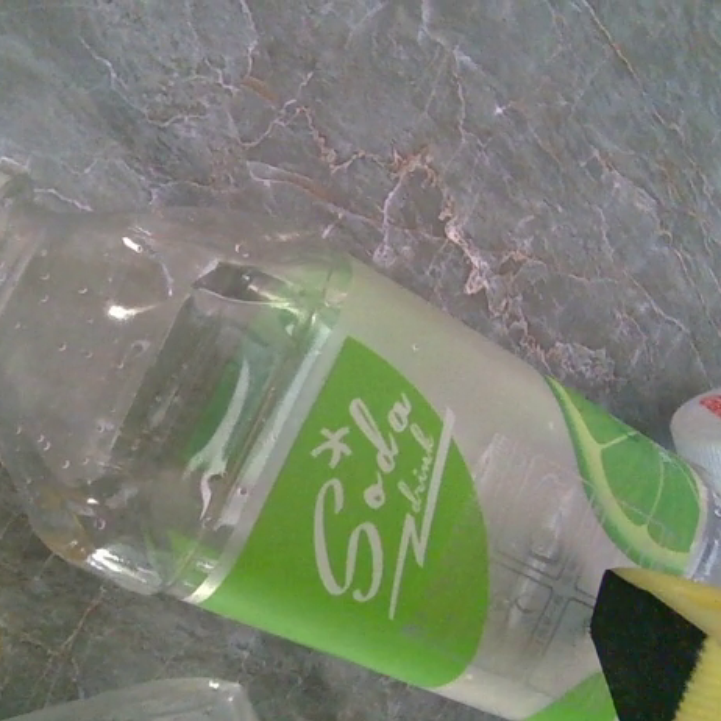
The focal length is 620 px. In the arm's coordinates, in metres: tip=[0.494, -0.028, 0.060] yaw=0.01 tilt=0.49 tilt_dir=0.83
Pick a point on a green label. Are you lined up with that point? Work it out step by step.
Green label: at (369, 523)
Where the gripper would land: (290, 603)
Error right in the picture ≈ 0.007 m
Error up in the picture ≈ 0.015 m
Picture right, in the arm's axes = (cos(yaw), sin(yaw)) = (cos(0.01), sin(0.01)) = (1.000, 0.010)
Picture up, in the arm's axes = (-sin(yaw), cos(yaw)) = (-0.010, 1.000)
Move = error right × picture right + error up × picture up = 0.007 × (1.000, 0.010) + 0.015 × (-0.010, 1.000) = (0.007, 0.015) m
Target = tip + move = (0.494, -0.028) + (0.007, 0.015) = (0.501, -0.013) m
Length of the move = √(0.007² + 0.015²) = 0.017 m
Lined up (within 0.02 m)? 0.017 < 0.02, so yes
